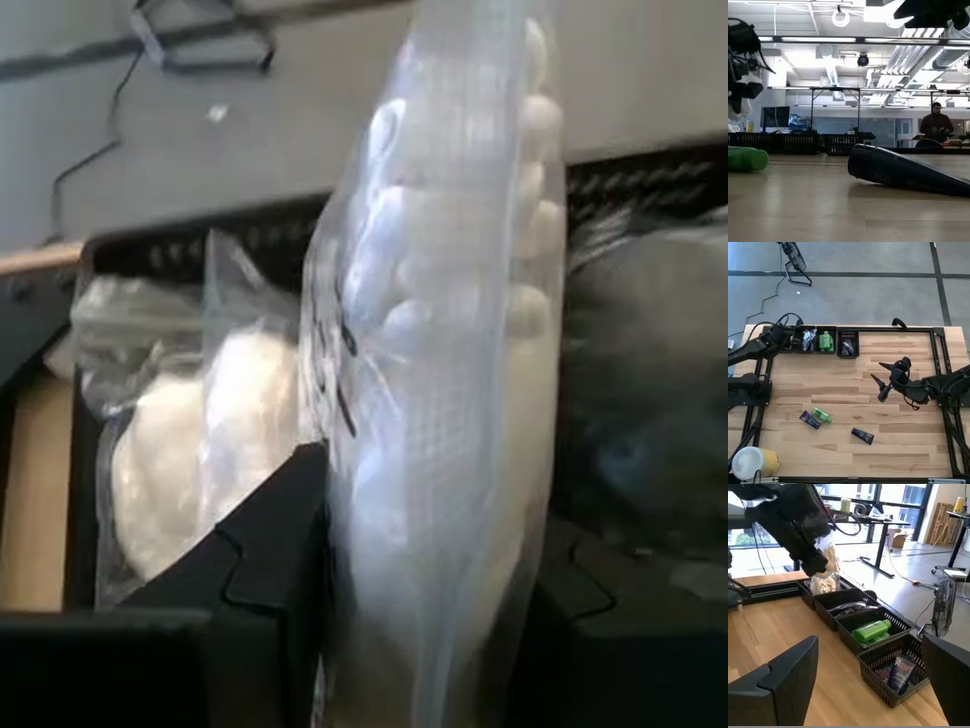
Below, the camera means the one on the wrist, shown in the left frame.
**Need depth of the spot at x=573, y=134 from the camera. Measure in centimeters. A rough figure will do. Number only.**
133

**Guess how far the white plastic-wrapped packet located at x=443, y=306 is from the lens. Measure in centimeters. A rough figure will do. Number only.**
7

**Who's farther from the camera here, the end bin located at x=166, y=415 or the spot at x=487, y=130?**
end bin located at x=166, y=415

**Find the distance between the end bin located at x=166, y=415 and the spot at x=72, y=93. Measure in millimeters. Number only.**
1670

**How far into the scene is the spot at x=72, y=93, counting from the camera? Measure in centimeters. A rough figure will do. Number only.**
156

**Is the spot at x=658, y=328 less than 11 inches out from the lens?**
yes

